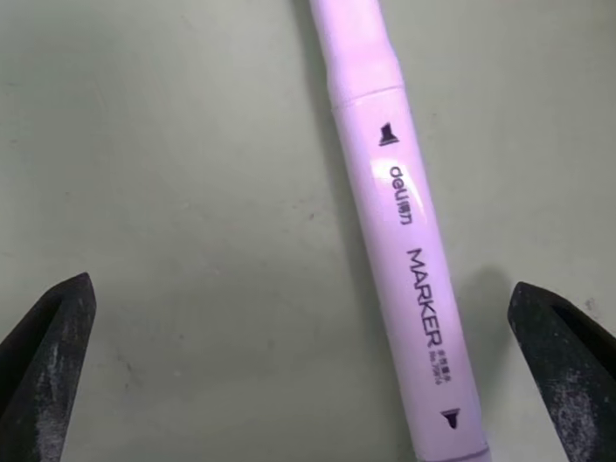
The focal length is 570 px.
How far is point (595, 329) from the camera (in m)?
0.099
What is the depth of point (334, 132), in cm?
13.2
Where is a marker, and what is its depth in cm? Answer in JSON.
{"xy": [364, 72], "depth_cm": 11.6}
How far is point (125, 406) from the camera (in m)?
0.140
